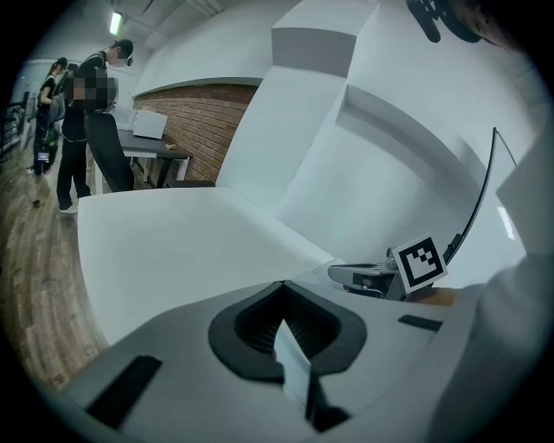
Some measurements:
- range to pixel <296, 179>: 54.2 centimetres
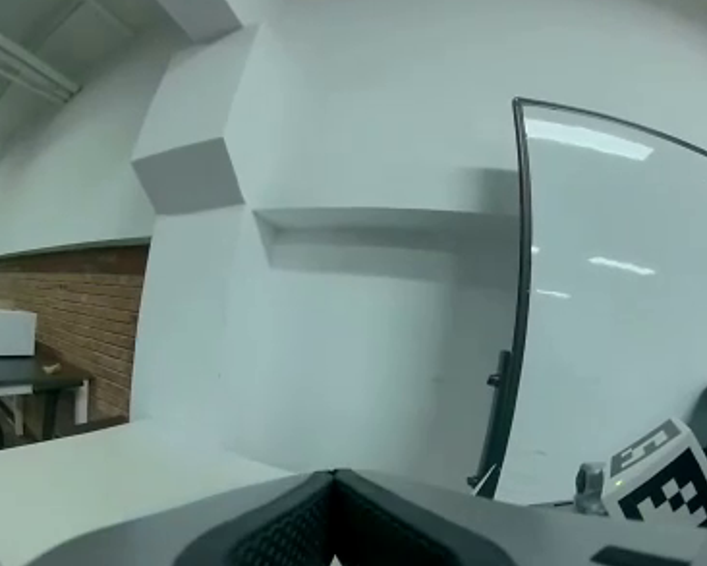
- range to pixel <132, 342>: 107.9 centimetres
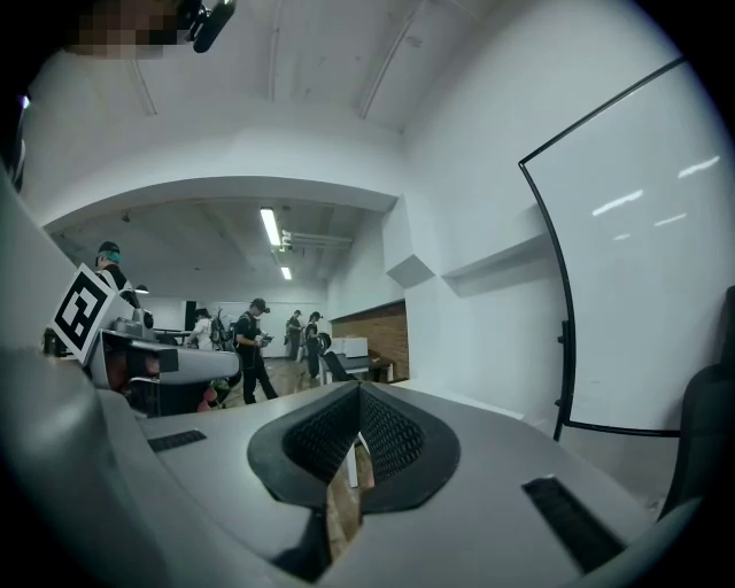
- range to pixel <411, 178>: 130.0 centimetres
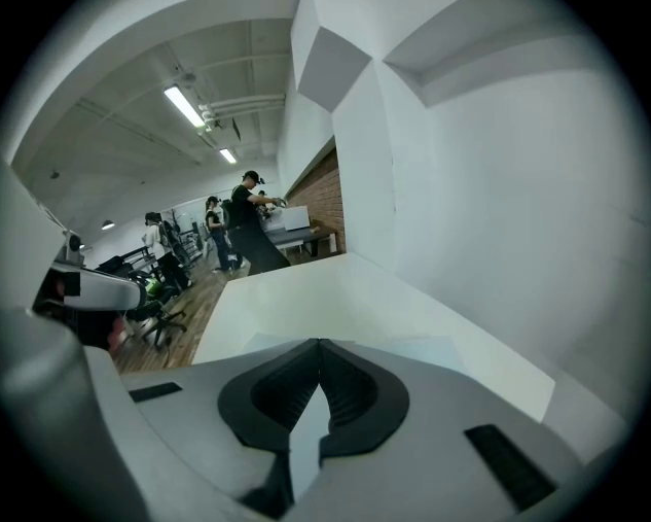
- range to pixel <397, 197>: 41.2 centimetres
